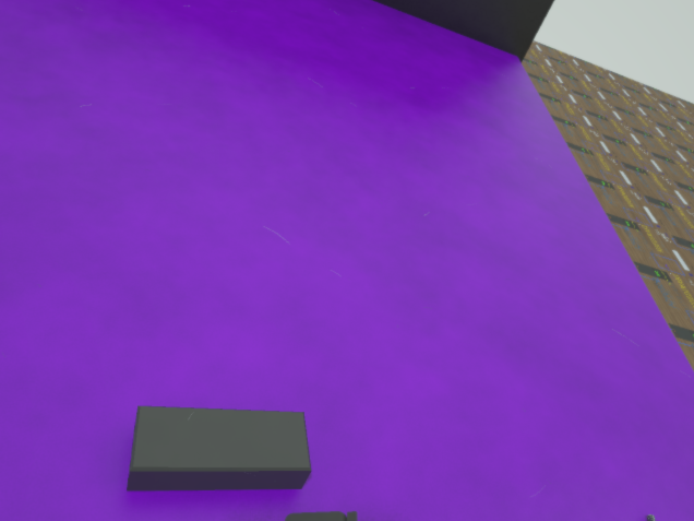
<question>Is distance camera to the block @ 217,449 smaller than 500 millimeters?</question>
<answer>Yes.</answer>
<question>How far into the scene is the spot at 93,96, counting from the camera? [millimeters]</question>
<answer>438</answer>
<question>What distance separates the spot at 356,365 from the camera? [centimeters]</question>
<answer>31.8</answer>
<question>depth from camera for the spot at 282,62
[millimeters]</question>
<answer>611</answer>
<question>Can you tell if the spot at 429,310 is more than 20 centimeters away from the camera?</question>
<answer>Yes.</answer>
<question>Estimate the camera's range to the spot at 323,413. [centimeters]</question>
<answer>28.6</answer>
